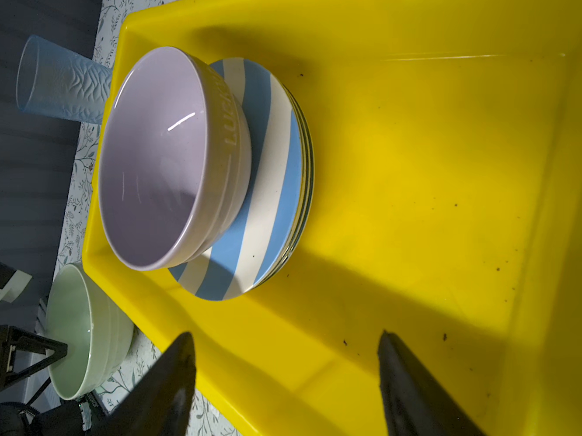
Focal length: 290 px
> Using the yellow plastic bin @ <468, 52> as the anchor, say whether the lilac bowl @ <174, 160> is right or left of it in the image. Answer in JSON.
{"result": "left"}
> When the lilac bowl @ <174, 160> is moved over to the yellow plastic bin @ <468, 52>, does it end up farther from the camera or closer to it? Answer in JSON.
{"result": "closer"}
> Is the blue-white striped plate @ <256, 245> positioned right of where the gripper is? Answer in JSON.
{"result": false}
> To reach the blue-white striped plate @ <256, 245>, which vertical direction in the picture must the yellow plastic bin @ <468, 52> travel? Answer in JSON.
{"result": "down"}
